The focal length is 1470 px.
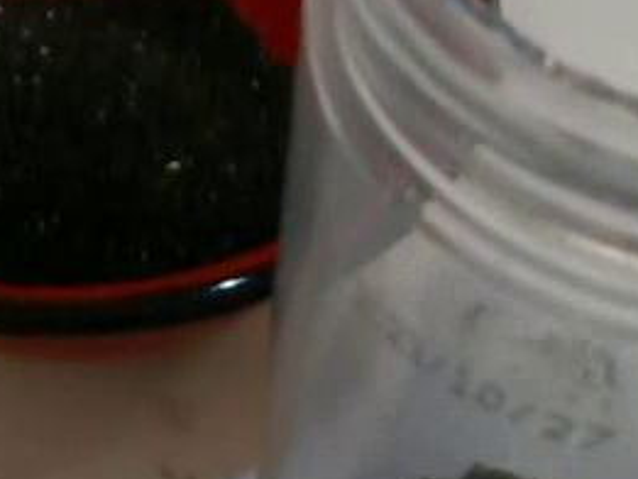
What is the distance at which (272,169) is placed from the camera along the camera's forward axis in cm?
28.3

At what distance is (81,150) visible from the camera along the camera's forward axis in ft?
0.86

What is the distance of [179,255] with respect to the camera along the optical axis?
0.26m

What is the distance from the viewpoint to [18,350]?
0.801 feet

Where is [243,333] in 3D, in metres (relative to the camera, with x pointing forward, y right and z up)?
(0.296, -0.015, -0.019)

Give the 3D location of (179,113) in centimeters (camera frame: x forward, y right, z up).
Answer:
(28.4, -2.7, 2.4)

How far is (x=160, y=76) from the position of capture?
0.963 ft

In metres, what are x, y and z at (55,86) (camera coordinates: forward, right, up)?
(0.269, -0.048, 0.028)

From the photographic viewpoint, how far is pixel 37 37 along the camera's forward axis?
0.913 ft

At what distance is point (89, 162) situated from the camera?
26.3cm

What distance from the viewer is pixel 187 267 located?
0.26 m

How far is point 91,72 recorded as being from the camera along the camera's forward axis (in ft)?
0.91
